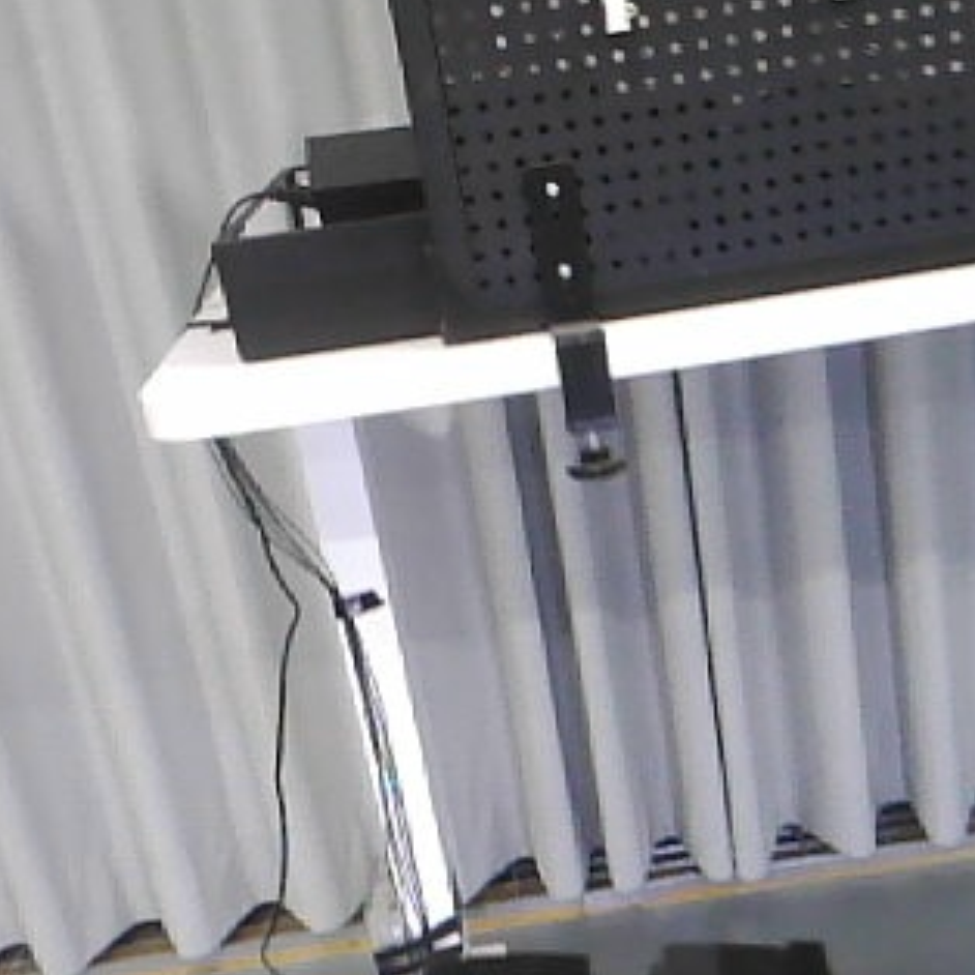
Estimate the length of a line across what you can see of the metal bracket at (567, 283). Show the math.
Real span ≈ 17.8 cm
Edges: (549, 169), (599, 475)
Apparent span = √((599 − 549)² + (475 − 169)²) = 310 px
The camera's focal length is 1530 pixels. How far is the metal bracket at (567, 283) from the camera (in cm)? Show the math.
Depth = focal length × real span ÷ apparent span = 1530 × 17.8 ÷ 310 = 87.9 cm
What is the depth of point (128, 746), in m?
1.717
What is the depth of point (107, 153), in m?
1.519
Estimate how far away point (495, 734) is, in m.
1.802
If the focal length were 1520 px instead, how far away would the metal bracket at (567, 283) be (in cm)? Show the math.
Depth = focal length × real span ÷ apparent span = 1520 × 17.8 ÷ 310 = 87.3 cm
